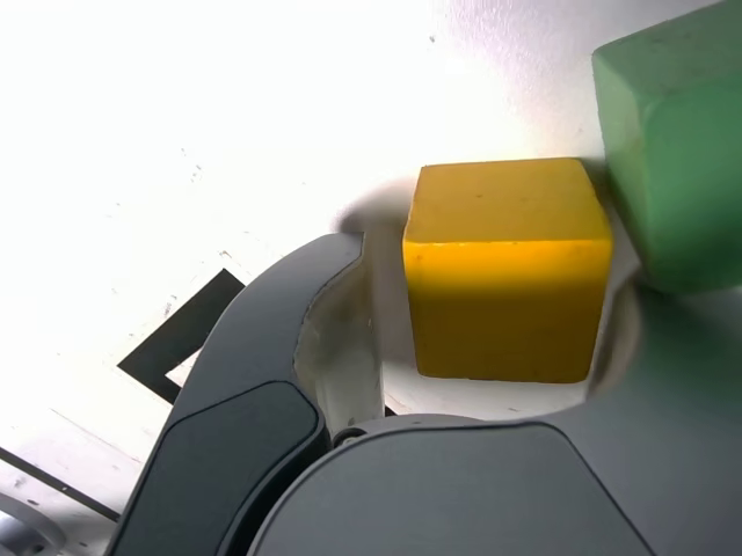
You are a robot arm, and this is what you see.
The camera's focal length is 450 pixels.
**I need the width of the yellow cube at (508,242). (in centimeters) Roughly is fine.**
4 cm

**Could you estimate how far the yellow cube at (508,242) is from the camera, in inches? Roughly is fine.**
3 in

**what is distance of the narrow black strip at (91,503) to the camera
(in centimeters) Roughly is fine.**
33 cm

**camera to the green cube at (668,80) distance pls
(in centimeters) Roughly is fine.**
7 cm

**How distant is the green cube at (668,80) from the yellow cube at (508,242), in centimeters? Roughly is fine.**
4 cm

